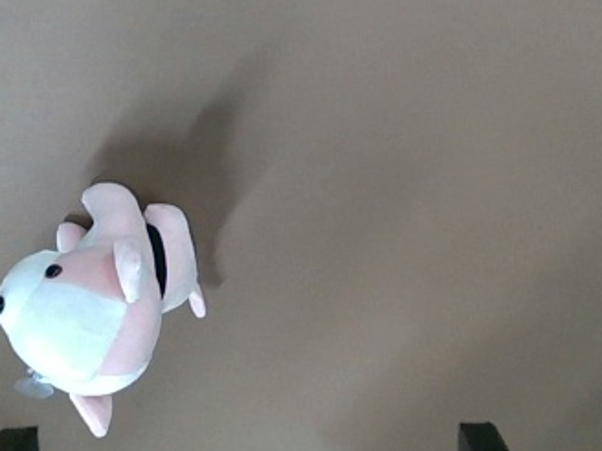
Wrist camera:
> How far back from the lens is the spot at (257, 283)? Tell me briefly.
Somewhere near 652 mm.
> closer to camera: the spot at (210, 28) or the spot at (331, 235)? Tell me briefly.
The spot at (210, 28) is closest.
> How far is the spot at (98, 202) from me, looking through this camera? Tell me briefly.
Close to 558 mm.
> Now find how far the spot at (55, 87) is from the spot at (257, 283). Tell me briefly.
It's about 246 mm.
